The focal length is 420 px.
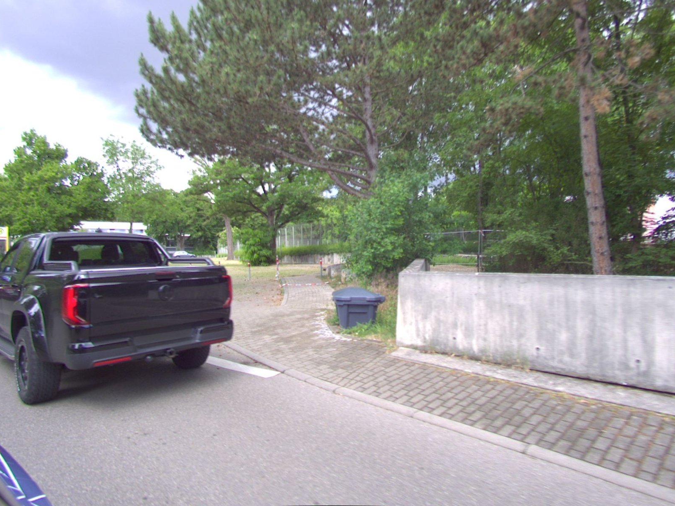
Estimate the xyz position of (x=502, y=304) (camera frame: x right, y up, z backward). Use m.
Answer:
(1.88, -0.57, -4.82)

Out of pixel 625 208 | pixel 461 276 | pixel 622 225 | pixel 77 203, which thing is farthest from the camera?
pixel 77 203

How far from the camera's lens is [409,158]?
12.7m

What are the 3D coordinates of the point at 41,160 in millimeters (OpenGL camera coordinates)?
(-26543, 8135, -37740)

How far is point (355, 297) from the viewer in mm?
6948

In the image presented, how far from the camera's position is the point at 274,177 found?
32930 millimetres

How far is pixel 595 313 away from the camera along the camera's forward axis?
419 cm

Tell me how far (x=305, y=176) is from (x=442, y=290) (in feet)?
96.2

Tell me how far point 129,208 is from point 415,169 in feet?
110

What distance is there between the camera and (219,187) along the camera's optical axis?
105 ft

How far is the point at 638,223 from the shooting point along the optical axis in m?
12.9

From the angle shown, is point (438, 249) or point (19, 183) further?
point (19, 183)

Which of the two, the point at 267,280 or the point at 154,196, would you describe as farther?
the point at 154,196

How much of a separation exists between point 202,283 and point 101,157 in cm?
4170

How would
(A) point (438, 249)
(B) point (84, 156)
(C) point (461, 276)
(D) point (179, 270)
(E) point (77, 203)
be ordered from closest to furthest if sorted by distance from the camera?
(D) point (179, 270), (C) point (461, 276), (A) point (438, 249), (E) point (77, 203), (B) point (84, 156)

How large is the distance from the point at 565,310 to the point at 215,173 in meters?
30.1

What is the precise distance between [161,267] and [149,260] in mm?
742

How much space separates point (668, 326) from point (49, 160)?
44.7 meters

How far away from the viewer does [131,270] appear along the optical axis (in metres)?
3.43

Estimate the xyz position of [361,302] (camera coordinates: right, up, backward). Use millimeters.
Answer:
(399, -808, -7023)

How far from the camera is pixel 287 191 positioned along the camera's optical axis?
1325 inches

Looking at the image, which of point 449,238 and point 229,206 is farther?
point 229,206

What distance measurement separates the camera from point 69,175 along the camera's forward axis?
3674 centimetres
